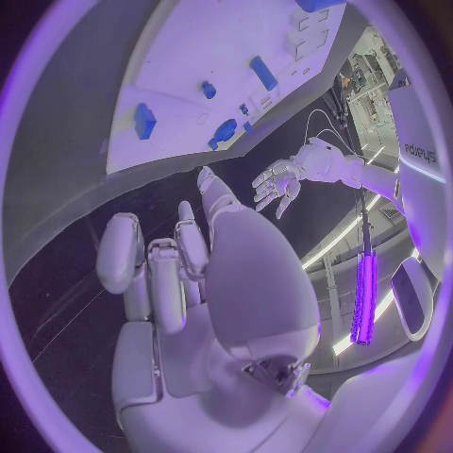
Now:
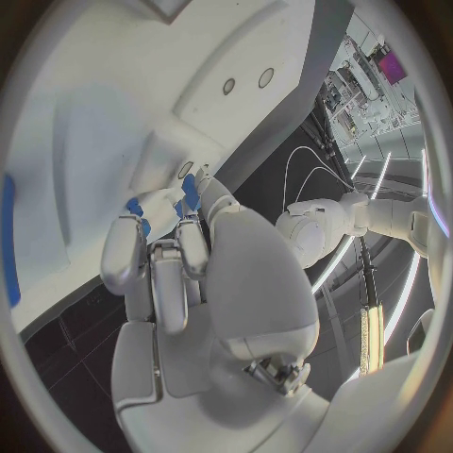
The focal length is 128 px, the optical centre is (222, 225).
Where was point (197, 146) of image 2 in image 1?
[272, 90]
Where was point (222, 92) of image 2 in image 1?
[290, 72]
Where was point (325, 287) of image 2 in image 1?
[327, 259]
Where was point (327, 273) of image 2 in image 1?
[331, 245]
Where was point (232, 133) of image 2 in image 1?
[284, 89]
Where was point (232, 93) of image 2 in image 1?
[292, 73]
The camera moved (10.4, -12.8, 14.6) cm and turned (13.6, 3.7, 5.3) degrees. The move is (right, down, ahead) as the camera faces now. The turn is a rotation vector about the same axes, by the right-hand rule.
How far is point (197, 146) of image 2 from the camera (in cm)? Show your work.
Match in image 1: (272, 90)
Lens distortion: too large to triangulate
Estimated depth ≈ 12.7 cm
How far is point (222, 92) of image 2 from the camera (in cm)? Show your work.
Match in image 1: (290, 72)
Lens distortion: too large to triangulate
Estimated depth ≈ 8.2 cm
